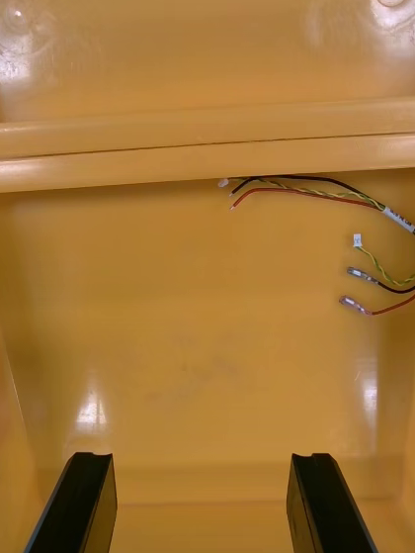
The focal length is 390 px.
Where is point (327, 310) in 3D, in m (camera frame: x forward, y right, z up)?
(0.271, 0.083, -0.023)

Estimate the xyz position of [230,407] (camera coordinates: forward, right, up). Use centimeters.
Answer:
(29.6, 1.8, -9.9)

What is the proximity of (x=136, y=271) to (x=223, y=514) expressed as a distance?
0.22 metres

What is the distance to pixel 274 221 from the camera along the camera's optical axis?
25.2 cm

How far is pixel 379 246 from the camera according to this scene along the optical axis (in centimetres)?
25.7

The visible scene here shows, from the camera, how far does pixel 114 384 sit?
291mm

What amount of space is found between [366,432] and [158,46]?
30.6 centimetres

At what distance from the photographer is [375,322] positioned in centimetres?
27.4

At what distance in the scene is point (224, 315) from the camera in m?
0.27

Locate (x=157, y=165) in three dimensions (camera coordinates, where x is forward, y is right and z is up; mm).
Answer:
(178, -23, 51)

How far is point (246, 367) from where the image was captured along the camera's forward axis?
0.937ft

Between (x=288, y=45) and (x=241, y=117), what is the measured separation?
8.3 centimetres

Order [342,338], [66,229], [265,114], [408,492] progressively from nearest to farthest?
[265,114] < [66,229] < [342,338] < [408,492]

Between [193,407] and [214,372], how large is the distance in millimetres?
34

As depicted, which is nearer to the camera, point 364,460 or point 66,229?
point 66,229

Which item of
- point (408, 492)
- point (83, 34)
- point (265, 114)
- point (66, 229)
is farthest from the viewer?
point (408, 492)

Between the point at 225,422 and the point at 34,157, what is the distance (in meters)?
0.23

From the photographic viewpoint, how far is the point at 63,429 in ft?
1.00

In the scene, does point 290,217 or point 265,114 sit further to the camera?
point 290,217

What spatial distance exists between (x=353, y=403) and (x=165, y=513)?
179 millimetres

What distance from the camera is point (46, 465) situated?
0.32m

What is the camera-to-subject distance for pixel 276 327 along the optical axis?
0.903 feet

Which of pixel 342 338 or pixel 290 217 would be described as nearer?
pixel 290 217
